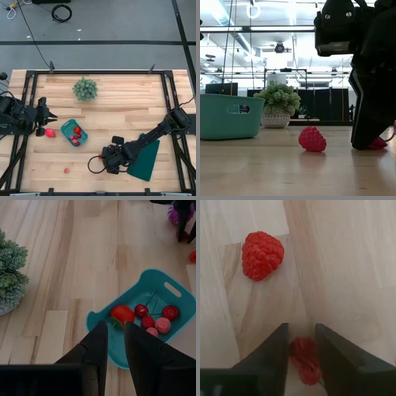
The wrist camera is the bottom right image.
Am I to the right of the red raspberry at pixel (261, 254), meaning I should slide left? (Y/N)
Y

